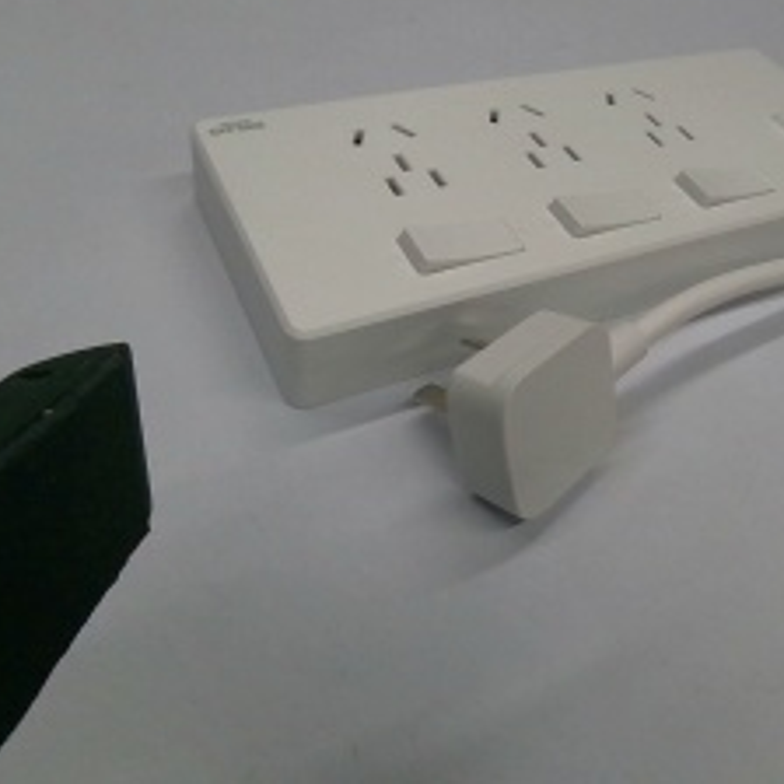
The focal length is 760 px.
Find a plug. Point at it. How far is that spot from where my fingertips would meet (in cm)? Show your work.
Where the fingertips would meet: at (530, 378), depth: about 11.2 cm
Plug: at (526, 400), depth: about 15.0 cm
Ahead = object depth - fingertip depth = 15.0 - 11.2 = 3.8 cm
Right of the fingertips: about 0.3 cm
Down from the fingertips: about 0.5 cm
Distance = sqrt(ahead^2 + right^2 + down^2) = sqrt(3.8^2 + 0.3^2 + 0.5^2) = 3.8 cm
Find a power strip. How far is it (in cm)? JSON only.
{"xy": [421, 215], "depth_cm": 19.5}
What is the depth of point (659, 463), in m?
0.185
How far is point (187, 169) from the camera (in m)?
0.232
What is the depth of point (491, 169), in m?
0.212
